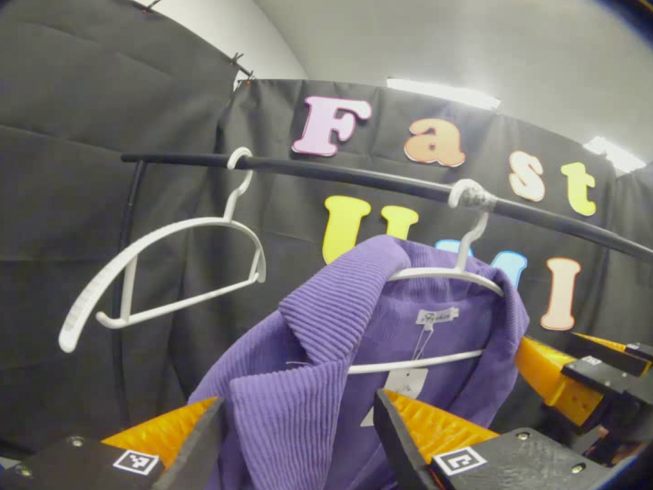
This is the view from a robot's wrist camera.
1. hey which is further back, the purple jacket at pixel (340, 356) or the point at (131, 362)
Answer in a sentence.
Of the purple jacket at pixel (340, 356) and the point at (131, 362), the one sitting further away is the point at (131, 362).
2. What's the as-the-crow-flies distance from the purple jacket at pixel (340, 356) to the point at (131, 362)? A rough figure will do. Answer in a sentence.
From the purple jacket at pixel (340, 356) to the point at (131, 362) it is 1.06 metres.
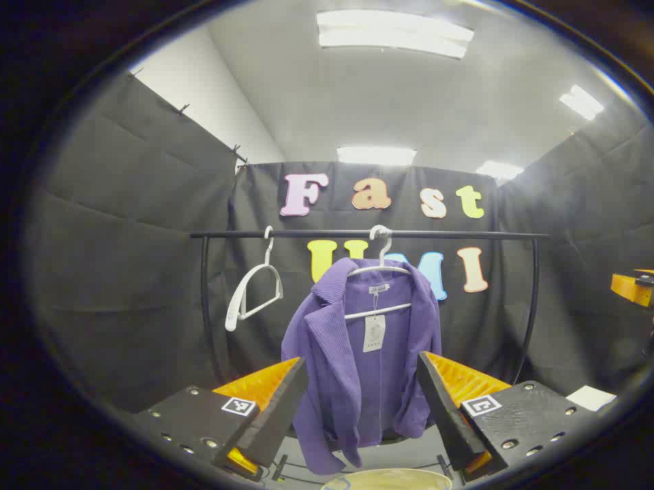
3. hey which is further back, the point at (394, 284) or the point at (422, 185)
Answer in a sentence.
Of the point at (394, 284) and the point at (422, 185), the one sitting further away is the point at (422, 185).
4. What's the as-the-crow-flies distance from the point at (313, 235) to the point at (518, 293)? A rough figure will do. Answer in a sentence.
From the point at (313, 235) to the point at (518, 293) it is 1.24 metres.
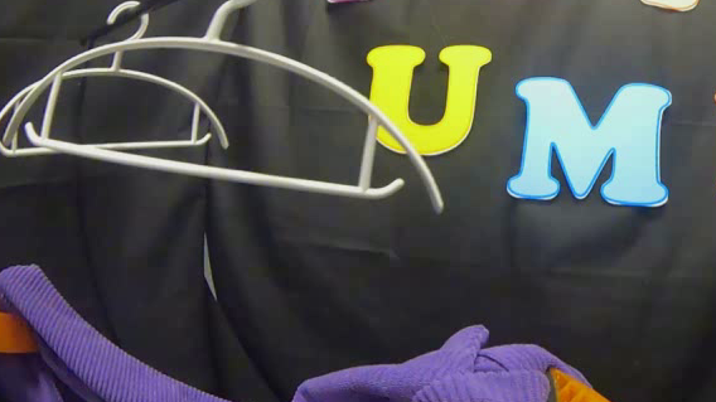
5. hey which is further back, the point at (203, 323) or the point at (701, 177)
Answer in a sentence.
Of the point at (203, 323) and the point at (701, 177), the one sitting further away is the point at (203, 323).
6. What's the as-the-crow-flies distance from the point at (203, 323) to the point at (604, 206)? A rough figure will do. Answer in a sentence.
From the point at (203, 323) to the point at (604, 206) it is 1.24 metres.
